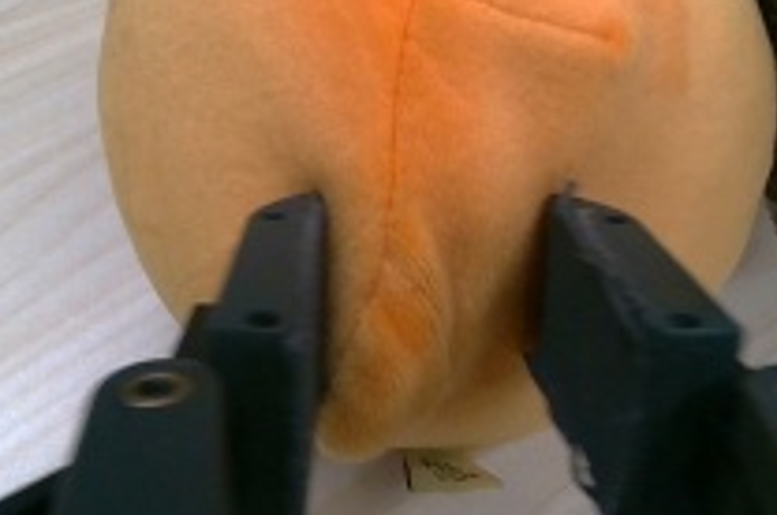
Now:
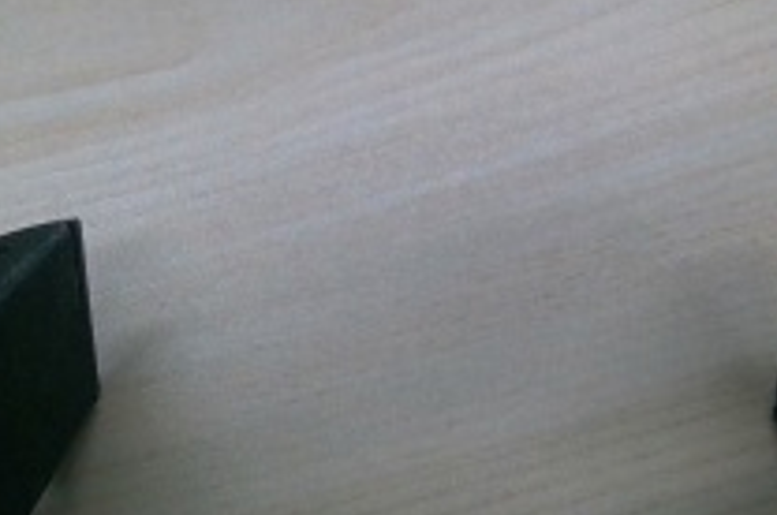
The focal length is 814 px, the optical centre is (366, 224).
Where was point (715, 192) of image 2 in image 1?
out of view
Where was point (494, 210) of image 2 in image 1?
out of view
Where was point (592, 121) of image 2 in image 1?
out of view
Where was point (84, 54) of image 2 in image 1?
out of view
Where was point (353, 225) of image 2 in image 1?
out of view
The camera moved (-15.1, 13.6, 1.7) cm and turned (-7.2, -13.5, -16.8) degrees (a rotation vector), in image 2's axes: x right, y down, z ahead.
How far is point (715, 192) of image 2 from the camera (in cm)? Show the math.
Match in image 1: out of view, so can't triangulate
Estimated depth ≈ 11.5 cm
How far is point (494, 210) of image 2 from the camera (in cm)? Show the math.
Match in image 1: out of view, so can't triangulate
Estimated depth ≈ 11.3 cm
